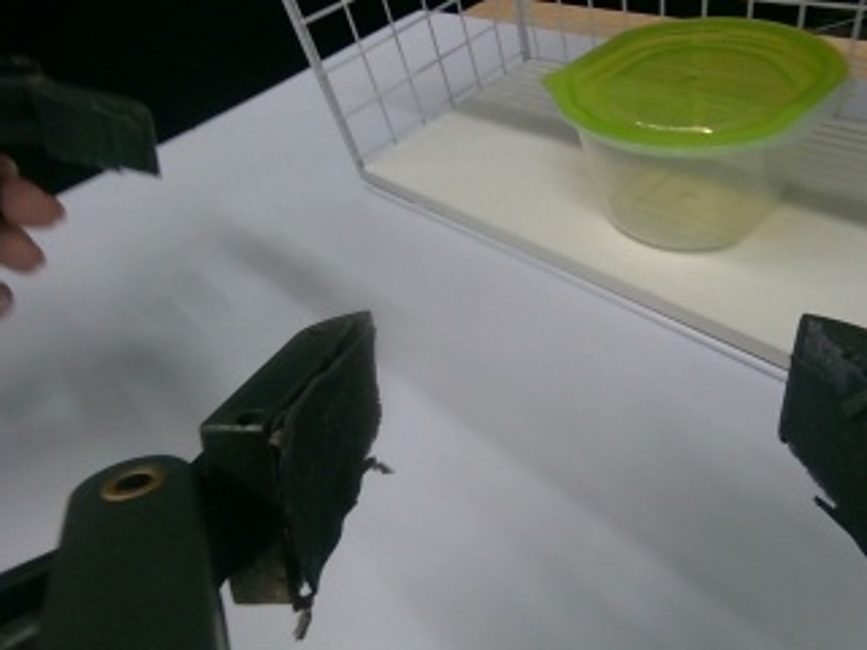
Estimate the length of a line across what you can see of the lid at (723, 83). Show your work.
Real span: about 10.8 cm
Edge pixels: (545, 83), (843, 83)
Apparent span = 843 - 545 = 298 px
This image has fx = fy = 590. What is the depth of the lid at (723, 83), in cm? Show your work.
Distance from the camera = focal length * real span / apparent span = 590 * 10.8 / 298 = 21.4 cm
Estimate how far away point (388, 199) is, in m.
0.347
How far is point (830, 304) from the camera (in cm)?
21.7
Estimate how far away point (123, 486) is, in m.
0.063
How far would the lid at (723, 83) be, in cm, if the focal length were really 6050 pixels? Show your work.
Distance from the camera = focal length * real span / apparent span = 6050 * 10.8 / 298 = 219.3 cm
